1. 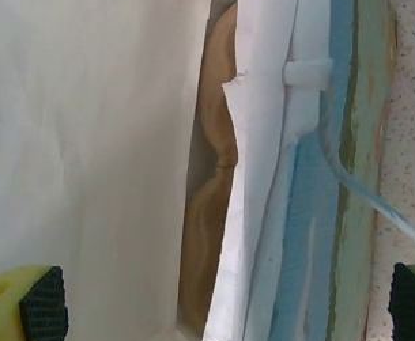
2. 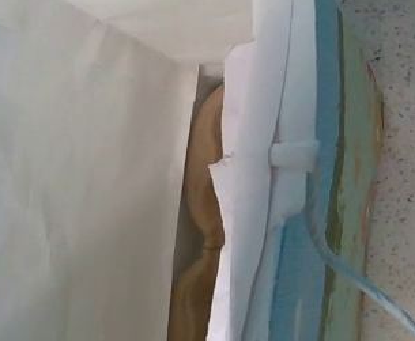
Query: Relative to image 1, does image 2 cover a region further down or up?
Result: up
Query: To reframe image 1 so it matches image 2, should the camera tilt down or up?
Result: up
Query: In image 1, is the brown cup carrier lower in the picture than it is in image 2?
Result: no
